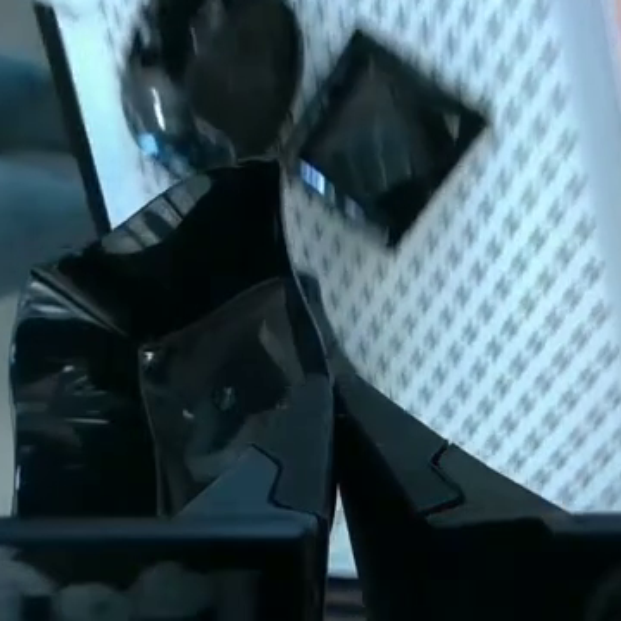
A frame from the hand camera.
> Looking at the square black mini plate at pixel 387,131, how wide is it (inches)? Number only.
2.5
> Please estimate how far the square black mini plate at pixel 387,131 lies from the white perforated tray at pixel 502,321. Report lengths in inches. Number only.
3.5
